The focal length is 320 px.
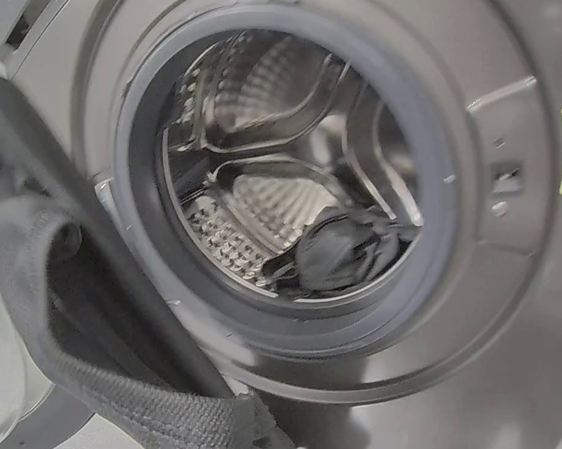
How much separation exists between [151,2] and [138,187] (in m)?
0.190

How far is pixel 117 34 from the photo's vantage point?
0.253 metres

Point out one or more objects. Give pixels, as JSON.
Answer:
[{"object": "thick hem", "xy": [128, 384]}]

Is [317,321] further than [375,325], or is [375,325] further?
[317,321]

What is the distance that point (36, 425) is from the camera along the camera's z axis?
0.920 feet

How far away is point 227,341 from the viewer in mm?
358

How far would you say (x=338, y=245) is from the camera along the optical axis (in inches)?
15.24

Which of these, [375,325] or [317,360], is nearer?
[375,325]

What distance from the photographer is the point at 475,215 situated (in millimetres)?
203

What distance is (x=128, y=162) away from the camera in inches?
12.16

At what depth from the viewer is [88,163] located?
339 mm

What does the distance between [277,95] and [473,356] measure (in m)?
0.466

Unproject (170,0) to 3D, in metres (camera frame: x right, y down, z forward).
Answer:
(-0.082, -0.187, 0.225)

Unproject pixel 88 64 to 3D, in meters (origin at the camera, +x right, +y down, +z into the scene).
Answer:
(-0.188, -0.173, 0.275)

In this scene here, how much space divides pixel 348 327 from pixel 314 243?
13.8cm

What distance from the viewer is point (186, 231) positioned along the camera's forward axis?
40.2 centimetres

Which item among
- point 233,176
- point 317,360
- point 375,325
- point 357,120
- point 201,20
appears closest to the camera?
point 201,20

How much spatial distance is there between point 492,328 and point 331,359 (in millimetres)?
152
